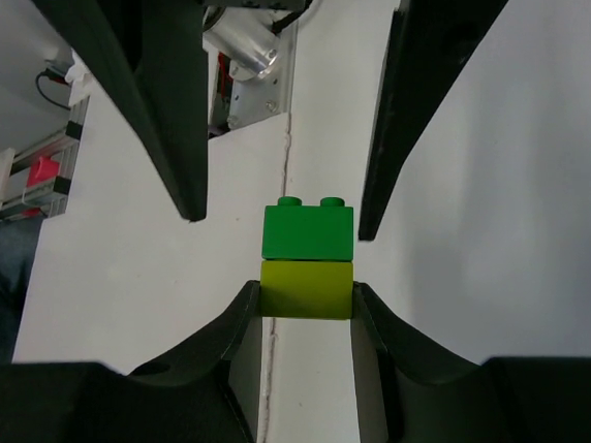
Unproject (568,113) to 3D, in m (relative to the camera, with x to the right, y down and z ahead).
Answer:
(0.180, -0.072, 0.259)

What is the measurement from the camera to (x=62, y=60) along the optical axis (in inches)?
45.92

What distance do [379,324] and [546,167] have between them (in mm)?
223

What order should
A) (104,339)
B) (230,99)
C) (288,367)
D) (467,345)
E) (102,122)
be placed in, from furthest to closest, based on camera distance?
(102,122) > (104,339) > (230,99) > (288,367) > (467,345)

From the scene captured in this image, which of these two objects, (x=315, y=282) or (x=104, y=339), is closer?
(x=315, y=282)

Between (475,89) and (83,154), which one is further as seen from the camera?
(83,154)

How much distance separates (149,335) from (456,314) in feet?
1.174

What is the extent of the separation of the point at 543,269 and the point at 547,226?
2.7cm

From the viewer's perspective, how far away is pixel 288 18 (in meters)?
0.446

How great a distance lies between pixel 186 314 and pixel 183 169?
340 mm

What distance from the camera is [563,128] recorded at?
10.18 inches

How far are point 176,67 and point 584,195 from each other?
24.5 centimetres

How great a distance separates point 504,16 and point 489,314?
0.738 ft

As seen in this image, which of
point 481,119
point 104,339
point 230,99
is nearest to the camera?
point 481,119

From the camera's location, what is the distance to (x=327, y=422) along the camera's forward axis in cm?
31.4

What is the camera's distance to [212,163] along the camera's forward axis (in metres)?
0.487

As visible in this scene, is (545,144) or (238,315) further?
(545,144)

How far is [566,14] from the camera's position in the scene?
275 millimetres

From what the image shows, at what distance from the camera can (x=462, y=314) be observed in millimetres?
270

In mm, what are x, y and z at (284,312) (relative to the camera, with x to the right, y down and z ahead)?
(-4, 31, 136)

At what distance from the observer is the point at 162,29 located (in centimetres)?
11.8

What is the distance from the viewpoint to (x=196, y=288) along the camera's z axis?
448mm

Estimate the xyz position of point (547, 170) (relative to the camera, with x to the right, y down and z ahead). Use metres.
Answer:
(0.165, -0.033, 0.259)
